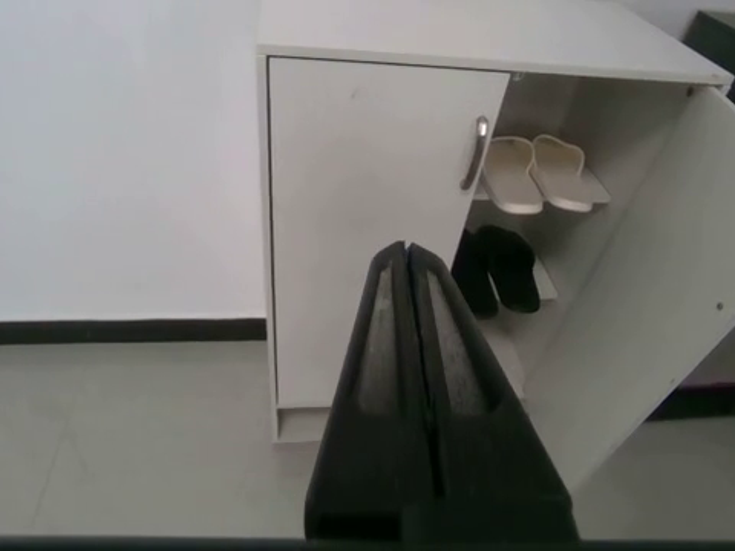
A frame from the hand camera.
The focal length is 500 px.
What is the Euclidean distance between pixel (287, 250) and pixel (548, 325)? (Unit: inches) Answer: My estimate is 20.4 in.
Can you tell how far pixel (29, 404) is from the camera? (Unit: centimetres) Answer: It's roughly 94.3 cm from the lens.
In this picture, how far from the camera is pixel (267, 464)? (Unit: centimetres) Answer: About 92.3 cm.
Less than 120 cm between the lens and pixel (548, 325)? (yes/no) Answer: yes
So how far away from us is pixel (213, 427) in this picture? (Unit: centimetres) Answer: That's 95.8 cm.
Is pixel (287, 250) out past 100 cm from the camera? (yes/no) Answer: no
